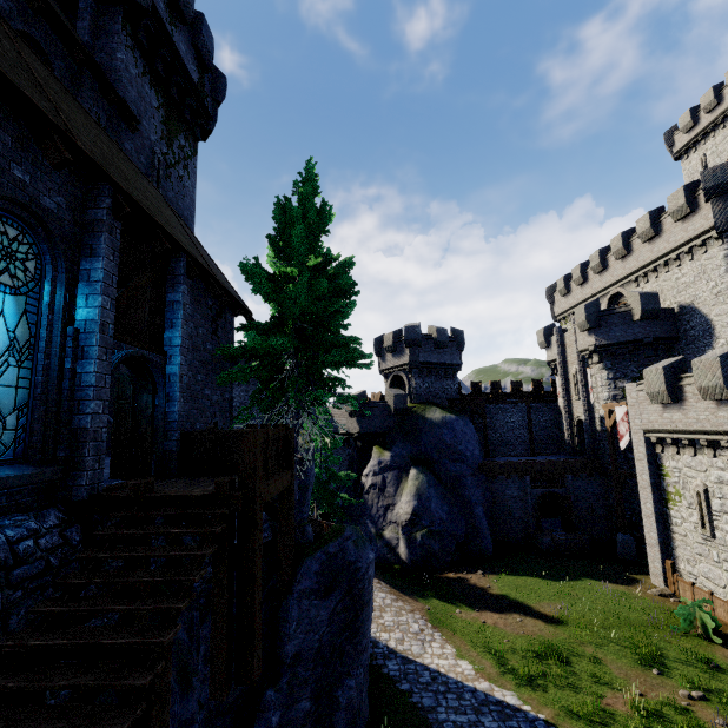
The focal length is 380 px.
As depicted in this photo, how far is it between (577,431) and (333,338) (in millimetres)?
28379

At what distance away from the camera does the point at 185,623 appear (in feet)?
26.3

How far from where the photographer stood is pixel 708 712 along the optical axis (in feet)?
38.5

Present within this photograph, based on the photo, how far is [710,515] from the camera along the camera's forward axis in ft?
56.8

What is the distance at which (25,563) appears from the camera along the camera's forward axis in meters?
5.03

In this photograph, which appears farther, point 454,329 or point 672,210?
point 454,329

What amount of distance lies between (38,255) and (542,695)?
18.3 meters

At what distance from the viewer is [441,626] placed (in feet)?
54.9

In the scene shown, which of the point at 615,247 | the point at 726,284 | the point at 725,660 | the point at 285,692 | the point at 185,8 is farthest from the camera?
the point at 615,247

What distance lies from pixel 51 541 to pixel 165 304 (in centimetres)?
613

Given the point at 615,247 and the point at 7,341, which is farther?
the point at 615,247

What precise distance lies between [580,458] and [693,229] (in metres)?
17.2

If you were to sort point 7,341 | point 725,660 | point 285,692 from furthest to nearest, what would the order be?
point 725,660 → point 285,692 → point 7,341

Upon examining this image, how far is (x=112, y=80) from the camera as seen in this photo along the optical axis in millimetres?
13374

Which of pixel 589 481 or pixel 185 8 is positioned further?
pixel 589 481

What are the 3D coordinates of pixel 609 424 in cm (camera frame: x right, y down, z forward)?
(1639, 408, 2530)

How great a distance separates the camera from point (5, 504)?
5337 millimetres

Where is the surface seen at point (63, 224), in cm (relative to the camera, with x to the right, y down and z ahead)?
(-530, -245, 660)

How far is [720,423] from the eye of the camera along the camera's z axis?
1627cm

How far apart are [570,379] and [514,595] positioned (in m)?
19.6

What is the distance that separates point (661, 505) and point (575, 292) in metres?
23.8

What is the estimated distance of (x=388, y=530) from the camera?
1006 inches

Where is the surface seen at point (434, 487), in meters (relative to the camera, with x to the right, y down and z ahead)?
(4.87, 8.58, 26.13)
